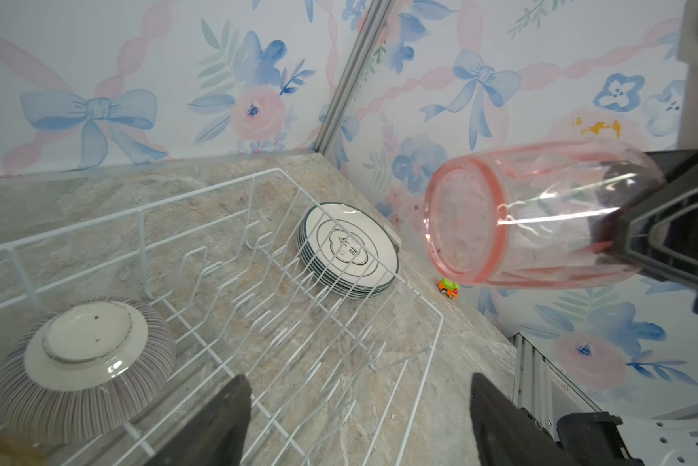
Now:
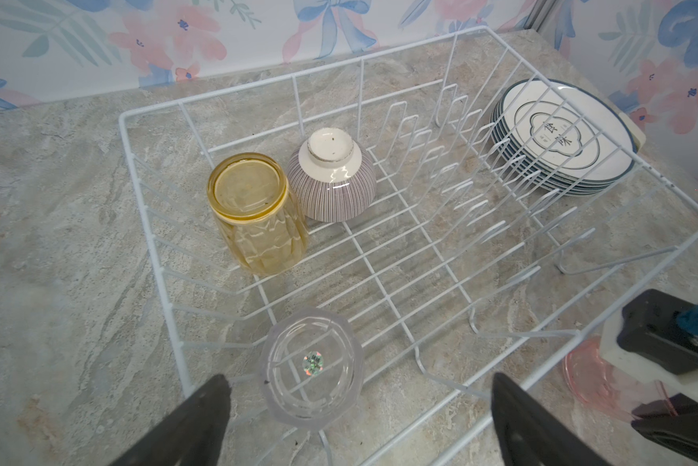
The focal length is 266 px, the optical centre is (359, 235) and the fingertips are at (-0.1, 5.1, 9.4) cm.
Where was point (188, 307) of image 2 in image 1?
out of view
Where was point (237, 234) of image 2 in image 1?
out of view
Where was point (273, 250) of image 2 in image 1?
out of view
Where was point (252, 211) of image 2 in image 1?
out of view
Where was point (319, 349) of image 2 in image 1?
out of view
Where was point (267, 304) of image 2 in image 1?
out of view
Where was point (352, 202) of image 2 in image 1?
[135, 394]
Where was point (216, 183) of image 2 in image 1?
out of view
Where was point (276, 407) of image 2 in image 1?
out of view
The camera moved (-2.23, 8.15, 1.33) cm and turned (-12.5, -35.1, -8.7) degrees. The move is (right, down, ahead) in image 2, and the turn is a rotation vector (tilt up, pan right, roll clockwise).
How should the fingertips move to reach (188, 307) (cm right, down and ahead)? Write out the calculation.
In image 1: out of view, so can't triangulate
Estimated depth ≈ 27.9 cm
Right of the camera ≈ -17.9 cm
Down from the camera ≈ 7.0 cm
From the fingertips = (right, down, depth) - fingertips = (-17.9, 7.0, 27.9) - (-0.1, 5.1, 9.4) = (-17.8, 1.9, 18.5) cm
Between the fingers? no
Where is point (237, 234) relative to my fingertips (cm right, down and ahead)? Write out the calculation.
In image 1: out of view, so can't triangulate
Estimated depth ≈ 21.6 cm
Right of the camera = (x - centre x) * depth / focal length = (237 - 359) * 21.6 / 266 = -9.9 cm
Down from the camera = (y - centre y) * depth / focal length = (234 - 235) * 21.6 / 266 = -0.1 cm
From the fingertips = (right, down, depth) - fingertips = (-9.9, -0.1, 21.6) - (-0.1, 5.1, 9.4) = (-9.8, -5.2, 12.2) cm
Between the fingers? no
